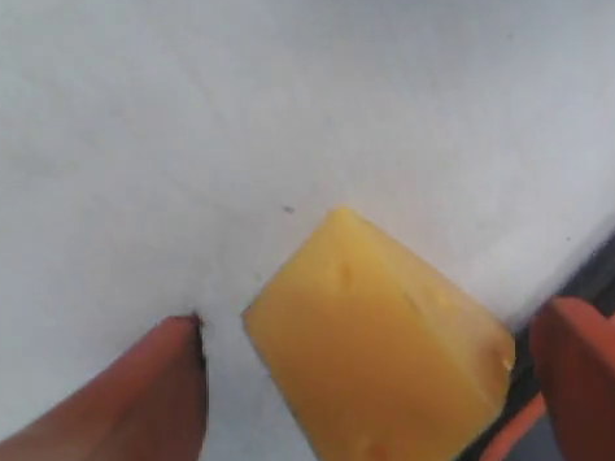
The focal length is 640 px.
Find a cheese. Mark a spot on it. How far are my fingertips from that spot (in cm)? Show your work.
Where the fingertips would meet: at (381, 363), depth ≈ 12.0 cm
Cheese: at (388, 361), depth ≈ 10.8 cm
Forward = object depth - fingertip depth = 10.8 - 12.0 = -1.2 cm
Right of the fingertips ≈ 0.1 cm
Down from the fingertips ≈ -0.4 cm
Straight-line distance = √(forward² + right² + down²) = √((-1.2)² + 0.1² + (-0.4)²) = 1.3 cm
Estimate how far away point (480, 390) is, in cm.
10.2
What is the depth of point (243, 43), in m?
0.107
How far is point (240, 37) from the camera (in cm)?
10.7
